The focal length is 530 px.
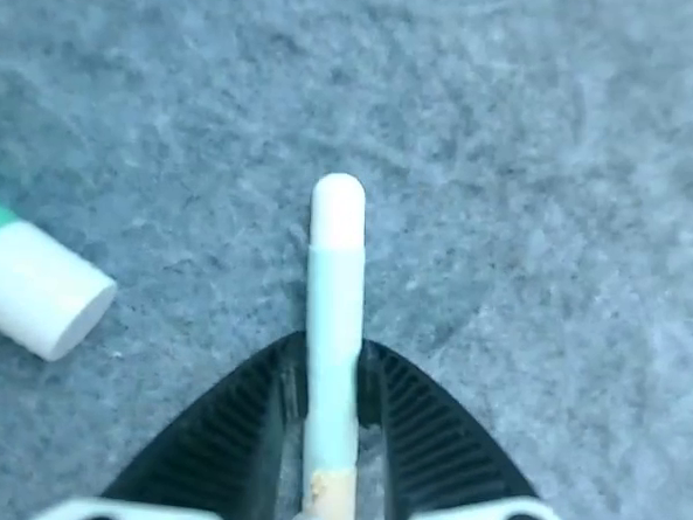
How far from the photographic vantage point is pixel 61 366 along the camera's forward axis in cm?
12.2

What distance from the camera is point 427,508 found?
0.079 meters

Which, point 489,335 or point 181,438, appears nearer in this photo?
point 181,438

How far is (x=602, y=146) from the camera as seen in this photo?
116 mm

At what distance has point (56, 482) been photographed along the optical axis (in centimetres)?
12.6

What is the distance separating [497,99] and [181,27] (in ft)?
0.226

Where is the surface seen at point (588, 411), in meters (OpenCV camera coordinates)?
(0.058, 0.036, 0.125)

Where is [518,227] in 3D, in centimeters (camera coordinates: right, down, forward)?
(3.9, -0.7, 11.8)

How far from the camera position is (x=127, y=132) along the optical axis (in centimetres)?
11.5

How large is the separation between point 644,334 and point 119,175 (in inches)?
4.90

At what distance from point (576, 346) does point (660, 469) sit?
39 mm

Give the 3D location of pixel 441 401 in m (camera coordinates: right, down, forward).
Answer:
(0.019, 0.028, 0.103)

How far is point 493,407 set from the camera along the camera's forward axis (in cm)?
12.5

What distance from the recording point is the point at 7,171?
115mm

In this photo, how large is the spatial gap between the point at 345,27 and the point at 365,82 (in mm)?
12

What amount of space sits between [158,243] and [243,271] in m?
0.019

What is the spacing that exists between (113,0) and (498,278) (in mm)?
102

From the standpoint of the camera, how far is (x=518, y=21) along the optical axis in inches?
4.42

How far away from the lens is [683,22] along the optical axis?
0.371 feet
